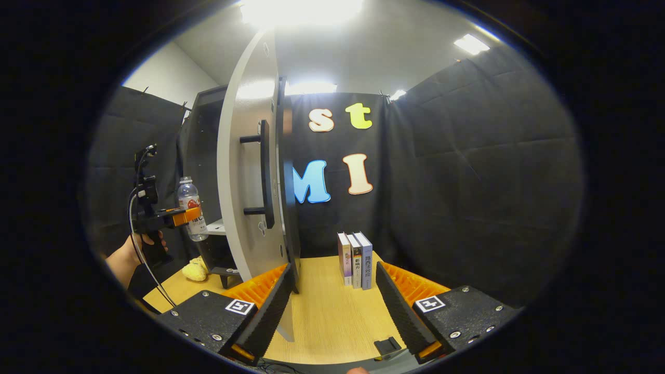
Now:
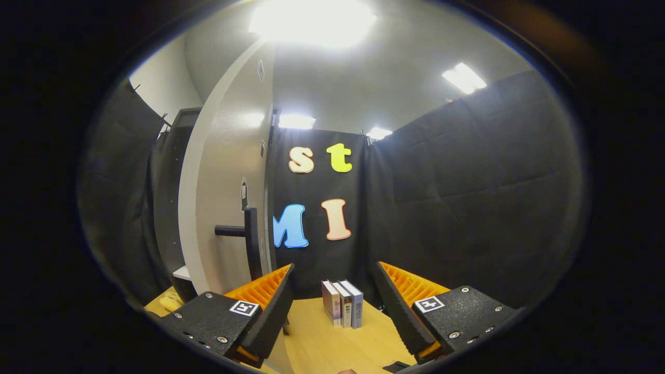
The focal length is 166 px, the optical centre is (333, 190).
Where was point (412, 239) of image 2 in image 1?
[433, 194]
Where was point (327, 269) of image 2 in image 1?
[349, 223]
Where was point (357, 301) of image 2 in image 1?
[366, 253]
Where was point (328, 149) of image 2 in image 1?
[347, 109]
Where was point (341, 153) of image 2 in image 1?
[360, 112]
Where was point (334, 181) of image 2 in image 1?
[355, 137]
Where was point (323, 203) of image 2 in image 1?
[344, 159]
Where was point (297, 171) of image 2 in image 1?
[318, 130]
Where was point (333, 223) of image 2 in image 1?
[355, 177]
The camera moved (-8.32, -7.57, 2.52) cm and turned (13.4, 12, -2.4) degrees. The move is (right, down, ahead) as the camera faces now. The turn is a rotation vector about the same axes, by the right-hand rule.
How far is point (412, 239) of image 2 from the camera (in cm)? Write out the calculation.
Match in image 1: (433, 194)
Lens distortion: too large to triangulate
Depth by eye ≈ 79.9 cm
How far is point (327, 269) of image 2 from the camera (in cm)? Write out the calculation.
Match in image 1: (349, 223)
Lens distortion: too large to triangulate
Depth by eye ≈ 92.3 cm
